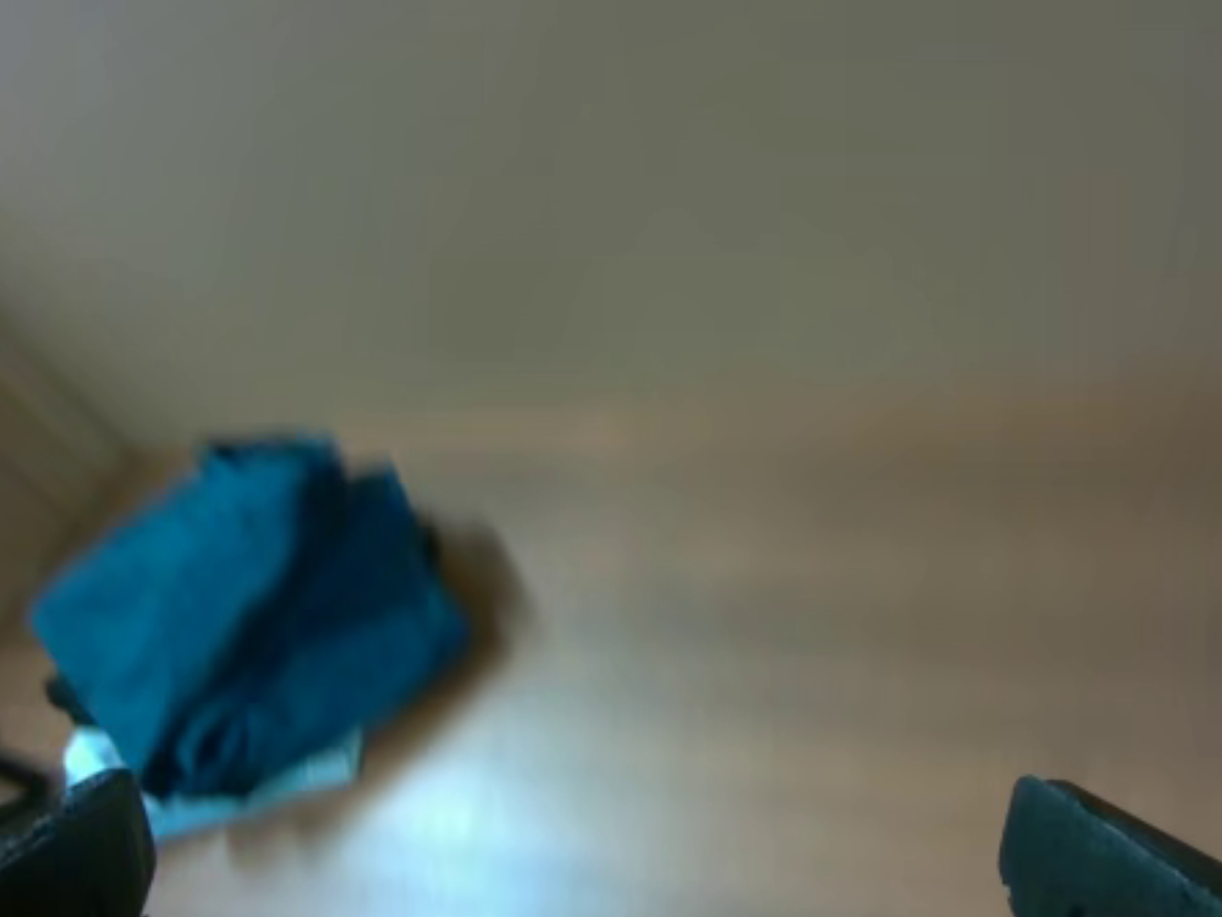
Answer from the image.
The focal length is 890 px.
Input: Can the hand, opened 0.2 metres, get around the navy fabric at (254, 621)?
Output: No.
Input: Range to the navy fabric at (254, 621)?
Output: About 588 millimetres.
